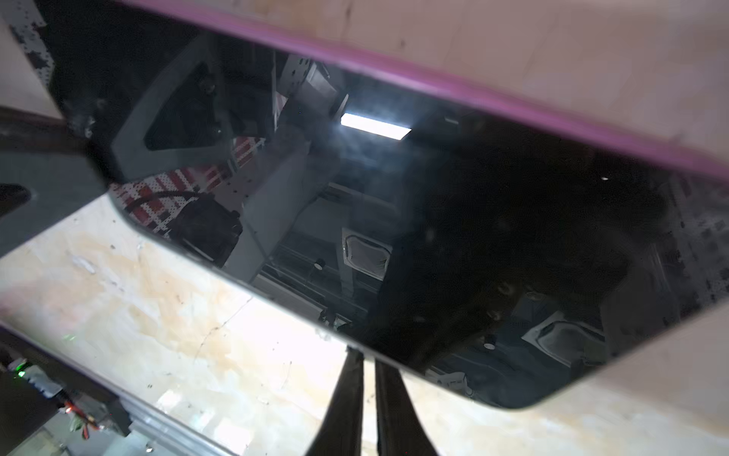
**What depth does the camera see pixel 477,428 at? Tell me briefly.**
The camera is separated from pixel 477,428 by 0.097 m.

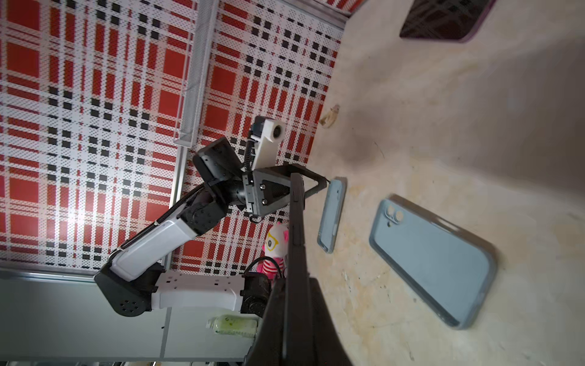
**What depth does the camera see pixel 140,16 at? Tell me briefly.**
The camera is separated from pixel 140,16 by 0.596 m.

